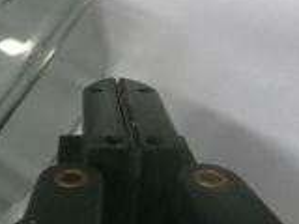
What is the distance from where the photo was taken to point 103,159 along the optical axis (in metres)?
0.077

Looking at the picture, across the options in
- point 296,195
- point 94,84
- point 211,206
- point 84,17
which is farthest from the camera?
point 84,17

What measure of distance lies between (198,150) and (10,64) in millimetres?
73

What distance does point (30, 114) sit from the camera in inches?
5.18

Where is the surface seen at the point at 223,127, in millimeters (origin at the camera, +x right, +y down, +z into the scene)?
(22, 5, 135)

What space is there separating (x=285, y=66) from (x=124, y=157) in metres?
0.084

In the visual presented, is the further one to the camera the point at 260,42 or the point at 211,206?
the point at 260,42

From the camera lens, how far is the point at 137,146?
0.079 metres

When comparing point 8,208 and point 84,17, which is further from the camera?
point 84,17

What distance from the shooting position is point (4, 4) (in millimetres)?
156

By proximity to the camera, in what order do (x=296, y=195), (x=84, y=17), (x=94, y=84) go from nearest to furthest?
(x=94, y=84) < (x=296, y=195) < (x=84, y=17)

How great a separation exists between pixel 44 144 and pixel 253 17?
0.085m

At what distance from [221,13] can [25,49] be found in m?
0.074

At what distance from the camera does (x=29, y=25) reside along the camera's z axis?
152 mm

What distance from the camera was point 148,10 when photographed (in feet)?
0.500

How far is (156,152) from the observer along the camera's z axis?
7.7 cm

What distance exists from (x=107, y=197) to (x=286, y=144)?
7.3 cm

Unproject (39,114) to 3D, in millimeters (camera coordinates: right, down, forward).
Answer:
(-36, 1, 132)

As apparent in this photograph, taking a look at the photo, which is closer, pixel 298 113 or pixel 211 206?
pixel 211 206

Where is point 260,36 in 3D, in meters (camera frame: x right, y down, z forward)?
(0.037, -0.026, 0.146)

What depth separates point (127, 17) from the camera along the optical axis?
0.498 ft

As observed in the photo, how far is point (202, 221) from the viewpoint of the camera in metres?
0.065

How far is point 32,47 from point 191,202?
0.098m
